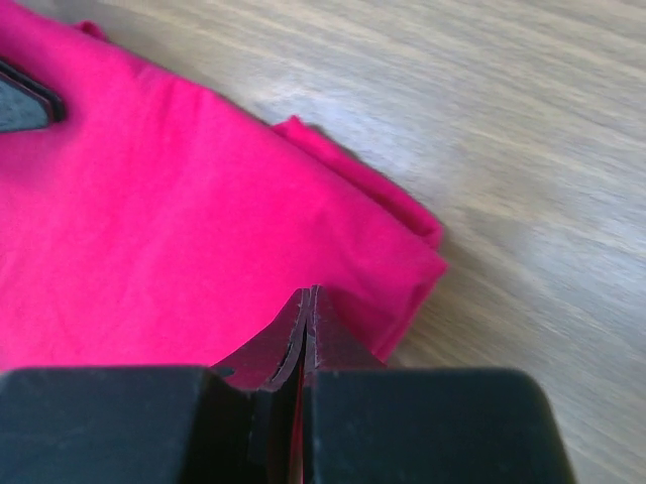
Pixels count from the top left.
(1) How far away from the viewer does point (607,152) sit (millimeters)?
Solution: 139 mm.
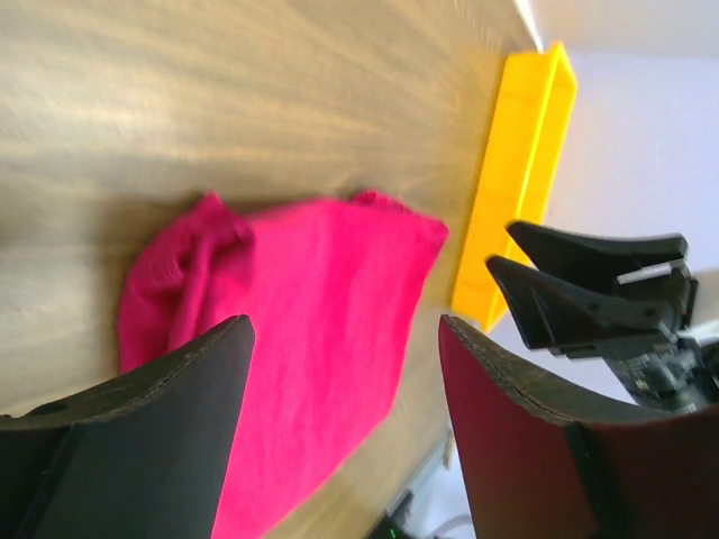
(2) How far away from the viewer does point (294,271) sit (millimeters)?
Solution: 241 mm.
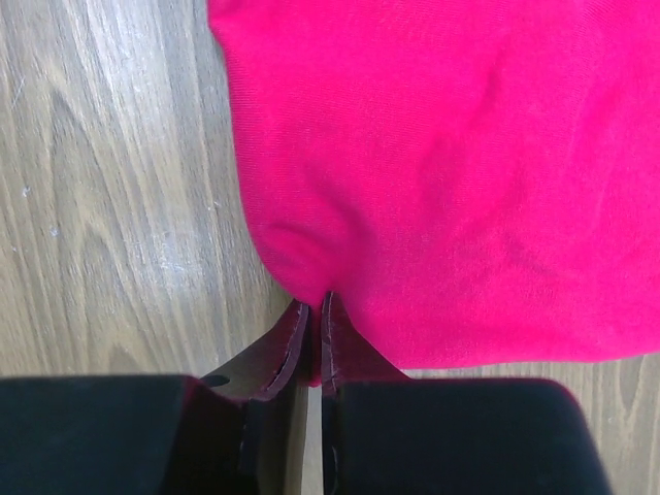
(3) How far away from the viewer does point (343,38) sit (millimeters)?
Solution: 127 mm.
